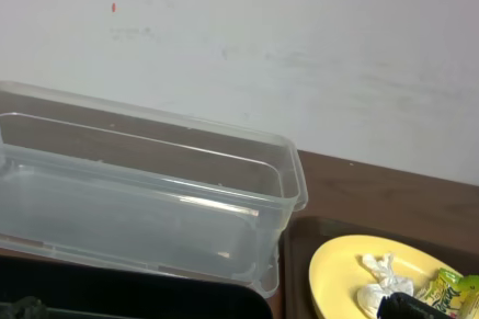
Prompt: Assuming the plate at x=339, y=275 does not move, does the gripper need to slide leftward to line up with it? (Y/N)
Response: N

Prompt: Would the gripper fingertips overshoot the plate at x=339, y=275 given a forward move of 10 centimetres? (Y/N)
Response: N

